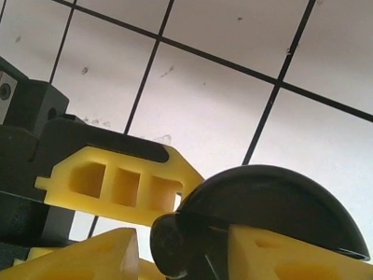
Q1. Is the black domed case near (272, 208) higher or lower than the gripper's aim point in the wrist camera, and by what distance? (in mm)
A1. Should be 11 mm up.

Q2. To get my fingers lined up with the black domed case near (272, 208), which way and how far do I move sideways? (in mm)
A2. 22 mm to the right to line up with the black domed case near (272, 208).

Q3. Estimate depth: the black domed case near (272, 208). (in mm)
A3. Estimated at 90 mm.

